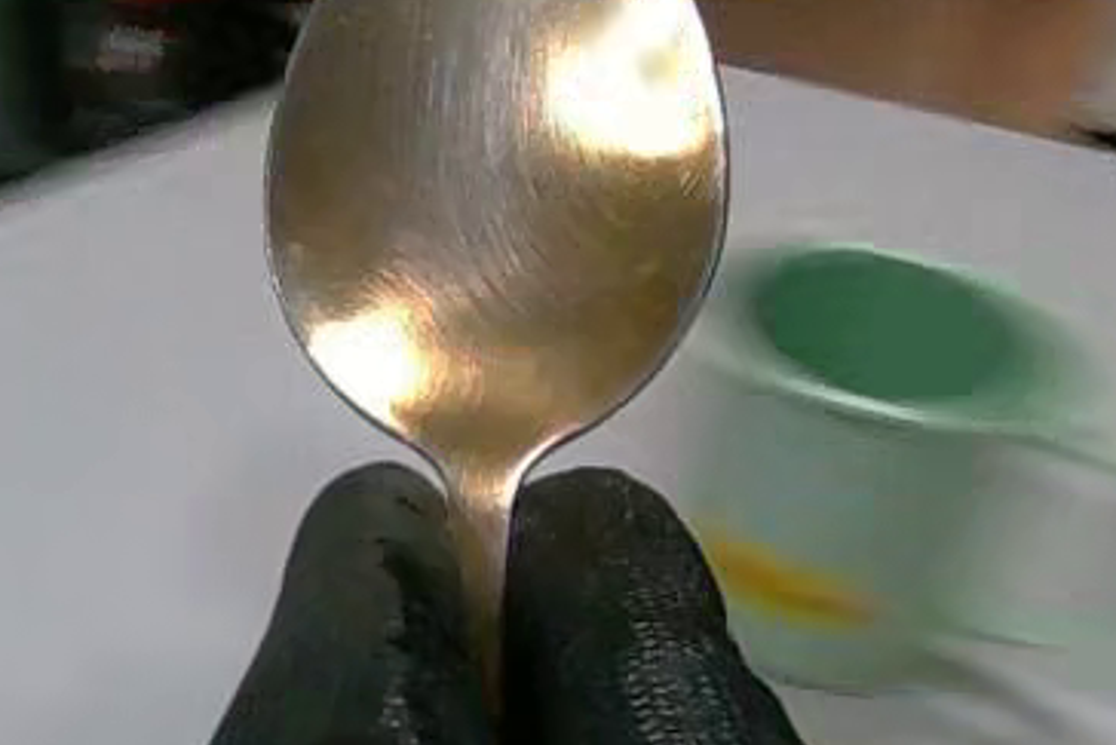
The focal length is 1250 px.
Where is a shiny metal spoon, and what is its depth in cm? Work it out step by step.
Pixel: (495, 154)
Edge pixels: (275, 135), (675, 342)
Apparent size = √((675 − 275)² + (342 − 135)²) = 450 px
Actual size ≈ 4.1 cm
Distance from the camera = focal length × actual size / apparent size = 1250 × 4.1 / 450 = 11.4 cm
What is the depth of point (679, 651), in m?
0.069
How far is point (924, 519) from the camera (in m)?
0.277
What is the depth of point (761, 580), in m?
0.298
